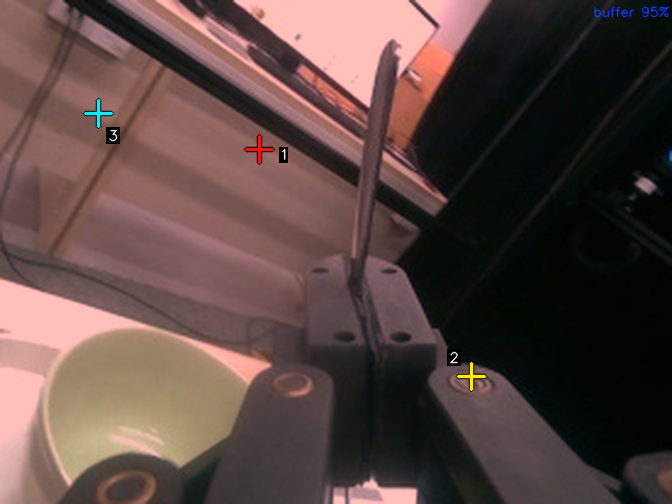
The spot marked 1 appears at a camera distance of 1.5 m.
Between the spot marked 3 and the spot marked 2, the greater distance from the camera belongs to the spot marked 3.
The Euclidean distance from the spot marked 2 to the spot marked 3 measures 1.3 m.
